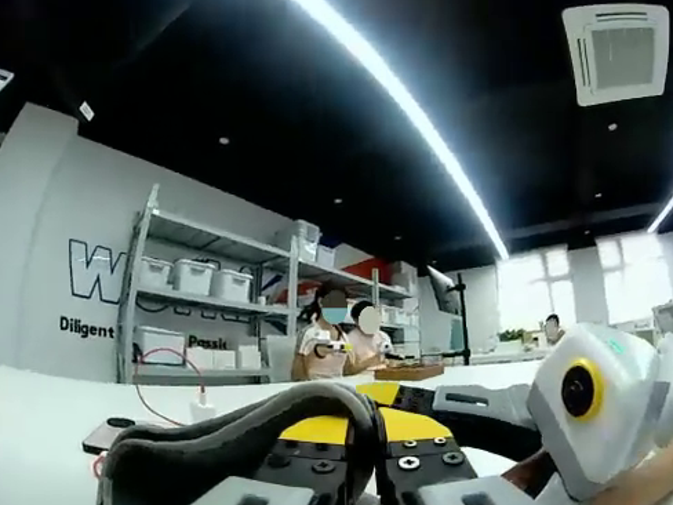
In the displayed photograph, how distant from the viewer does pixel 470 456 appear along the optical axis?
28.0 centimetres

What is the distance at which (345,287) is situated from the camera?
3944 mm

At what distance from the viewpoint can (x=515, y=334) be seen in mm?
3302

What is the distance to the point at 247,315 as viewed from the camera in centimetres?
300.6

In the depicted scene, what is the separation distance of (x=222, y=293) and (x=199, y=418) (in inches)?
77.88

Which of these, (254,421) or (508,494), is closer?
(508,494)

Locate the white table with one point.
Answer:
[11,435]

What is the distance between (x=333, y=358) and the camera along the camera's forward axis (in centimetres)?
152.6

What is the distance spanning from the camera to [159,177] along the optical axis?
2.465 metres

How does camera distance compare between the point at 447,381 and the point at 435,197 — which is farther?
the point at 435,197

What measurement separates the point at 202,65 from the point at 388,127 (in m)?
1.666

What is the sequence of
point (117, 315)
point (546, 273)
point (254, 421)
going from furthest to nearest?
point (546, 273)
point (117, 315)
point (254, 421)

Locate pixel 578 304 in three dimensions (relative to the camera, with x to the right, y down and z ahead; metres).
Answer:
(4.410, 0.831, 3.907)

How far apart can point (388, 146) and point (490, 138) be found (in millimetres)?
1026

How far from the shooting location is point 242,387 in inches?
36.75

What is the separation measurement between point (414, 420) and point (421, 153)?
298.0cm

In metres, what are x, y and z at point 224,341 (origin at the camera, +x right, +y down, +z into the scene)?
(-1.158, 0.873, 2.709)

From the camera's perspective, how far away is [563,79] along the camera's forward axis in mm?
1483
